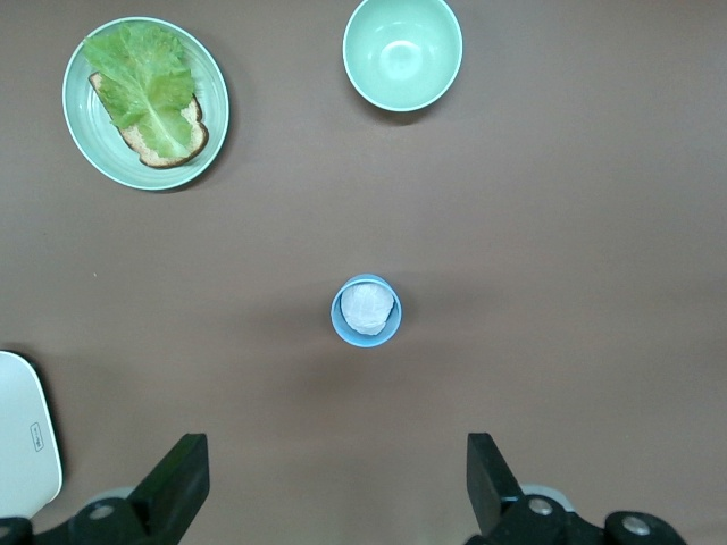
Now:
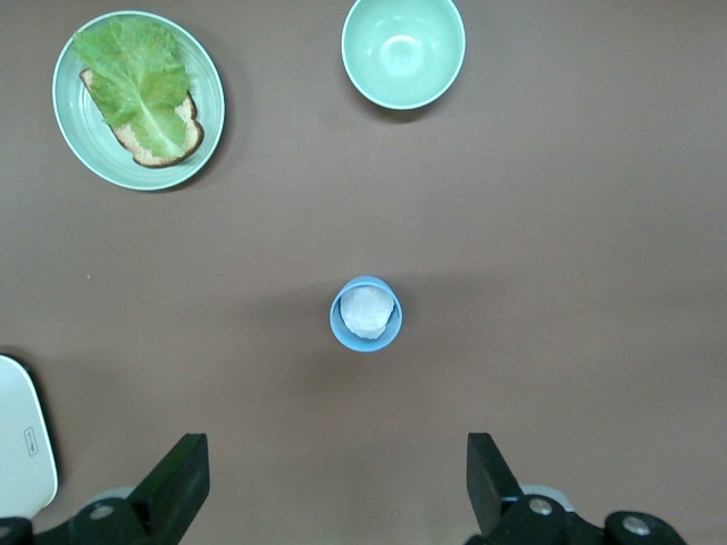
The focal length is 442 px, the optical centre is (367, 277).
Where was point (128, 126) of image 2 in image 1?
[136, 128]
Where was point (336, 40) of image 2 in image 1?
[338, 45]
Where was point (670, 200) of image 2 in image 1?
[663, 200]
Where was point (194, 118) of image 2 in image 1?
[200, 120]
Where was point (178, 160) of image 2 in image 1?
[184, 161]
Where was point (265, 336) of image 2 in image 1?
[267, 334]
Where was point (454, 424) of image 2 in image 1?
[455, 423]
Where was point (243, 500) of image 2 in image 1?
[245, 496]
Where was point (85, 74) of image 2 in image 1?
[94, 77]
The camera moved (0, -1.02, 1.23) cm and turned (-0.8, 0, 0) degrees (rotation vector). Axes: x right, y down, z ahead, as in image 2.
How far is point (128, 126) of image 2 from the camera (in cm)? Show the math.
Same point in image 1: (136, 128)
Lens distortion: small
Without the rotation = (136, 128) rotated by (0.8, 0, 0) degrees = (135, 121)
Parallax in x = 135 - 128 = 7 px, too small to triangulate
Estimated depth ≈ 51.4 cm
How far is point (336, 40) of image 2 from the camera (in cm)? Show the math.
Same point in image 1: (338, 45)
Lens distortion: small
Without the rotation = (338, 45) rotated by (0.8, 0, 0) degrees = (338, 37)
Parallax in y = 37 - 40 = -3 px, too small to triangulate
Estimated depth ≈ 52.0 cm
